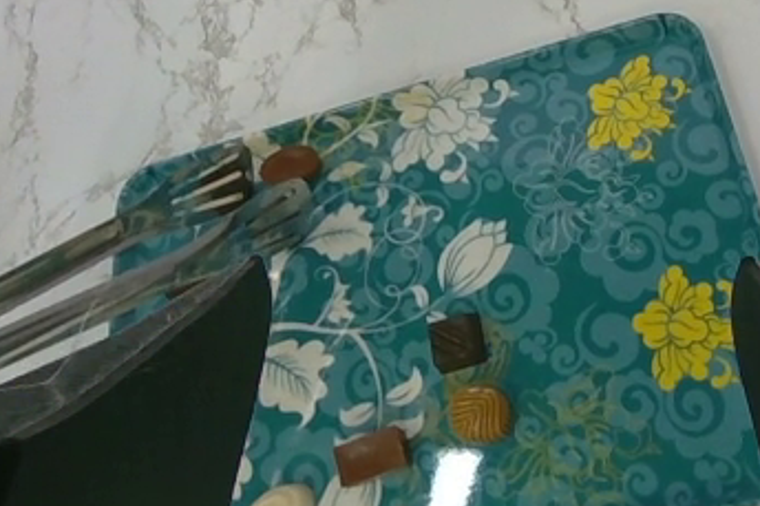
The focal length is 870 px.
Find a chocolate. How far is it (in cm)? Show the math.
Pixel: (381, 451)
Endpoints: (338, 468), (407, 443)
Size in pixels = sqrt((407 - 338)^2 + (468 - 443)^2) = 73 px
Physical size: about 3.7 cm
Depth = focal length * physical size / size in pixels = 870 * 3.7 / 73 = 44.1 cm
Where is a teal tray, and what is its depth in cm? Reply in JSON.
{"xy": [557, 191], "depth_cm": 47.7}
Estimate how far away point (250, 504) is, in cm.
45.1
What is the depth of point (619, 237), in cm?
45.6
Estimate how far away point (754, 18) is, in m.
0.493
